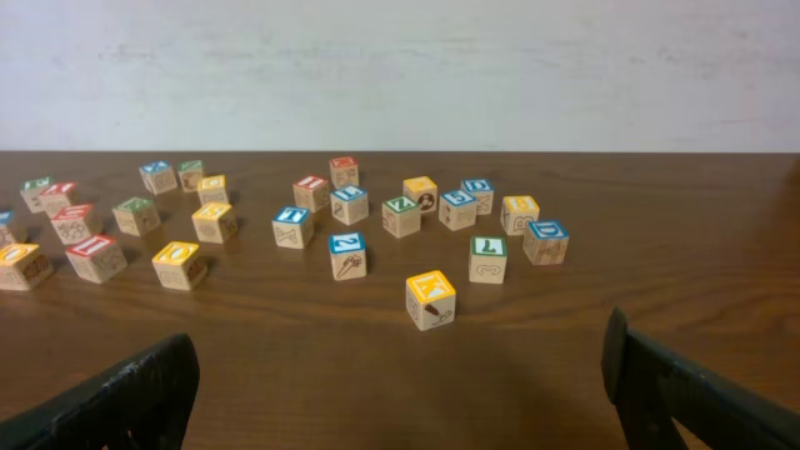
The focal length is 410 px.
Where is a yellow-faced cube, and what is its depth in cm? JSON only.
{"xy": [26, 268], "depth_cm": 35.4}
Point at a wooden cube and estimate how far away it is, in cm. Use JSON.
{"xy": [429, 288], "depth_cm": 31.0}
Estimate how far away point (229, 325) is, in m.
0.322
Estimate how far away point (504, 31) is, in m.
0.521
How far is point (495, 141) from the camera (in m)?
0.601
